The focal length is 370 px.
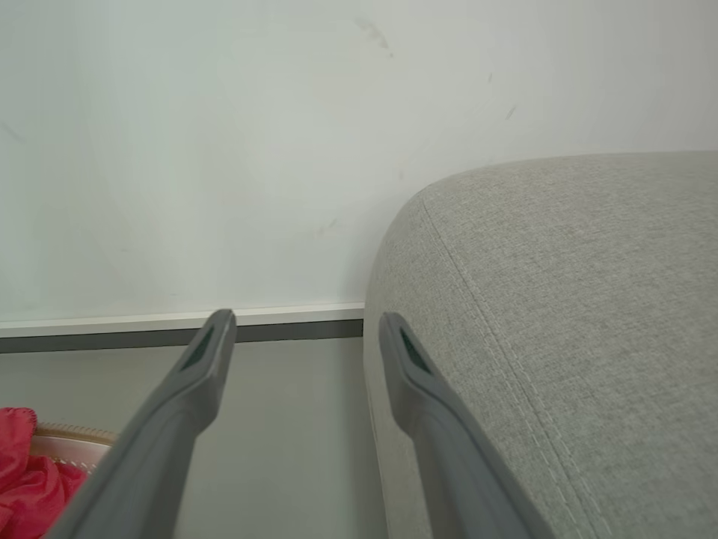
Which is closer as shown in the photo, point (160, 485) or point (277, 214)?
point (160, 485)

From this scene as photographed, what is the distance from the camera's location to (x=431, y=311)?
9.25 inches

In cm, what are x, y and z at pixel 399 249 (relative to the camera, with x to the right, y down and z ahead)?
(3.1, -1.6, 30.7)

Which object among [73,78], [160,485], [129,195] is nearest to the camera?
[160,485]

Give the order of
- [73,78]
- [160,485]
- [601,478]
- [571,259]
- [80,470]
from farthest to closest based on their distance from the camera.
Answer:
[73,78] → [80,470] → [571,259] → [601,478] → [160,485]

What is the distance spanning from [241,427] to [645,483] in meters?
0.46

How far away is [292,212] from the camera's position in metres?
0.49

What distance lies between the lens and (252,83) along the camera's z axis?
396mm

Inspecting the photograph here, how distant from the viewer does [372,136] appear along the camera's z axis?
0.45m

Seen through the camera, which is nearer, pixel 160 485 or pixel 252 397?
pixel 160 485

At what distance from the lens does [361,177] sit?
1.549 ft

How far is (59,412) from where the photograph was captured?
0.46m

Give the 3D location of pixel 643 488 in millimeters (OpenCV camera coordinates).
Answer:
(93, 71, 120)

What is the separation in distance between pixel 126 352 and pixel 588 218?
0.65 meters

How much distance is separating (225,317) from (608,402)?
0.477ft

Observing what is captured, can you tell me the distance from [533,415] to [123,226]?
20.30 inches

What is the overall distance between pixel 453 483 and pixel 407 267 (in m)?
0.22

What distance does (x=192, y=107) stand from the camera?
399mm

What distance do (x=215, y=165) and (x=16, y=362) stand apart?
1.656 feet

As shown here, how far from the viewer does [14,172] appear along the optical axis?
0.40 meters

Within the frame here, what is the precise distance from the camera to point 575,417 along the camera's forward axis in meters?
0.14

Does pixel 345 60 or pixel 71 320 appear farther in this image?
pixel 71 320

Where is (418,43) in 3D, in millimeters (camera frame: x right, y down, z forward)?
(59, -233, 399)
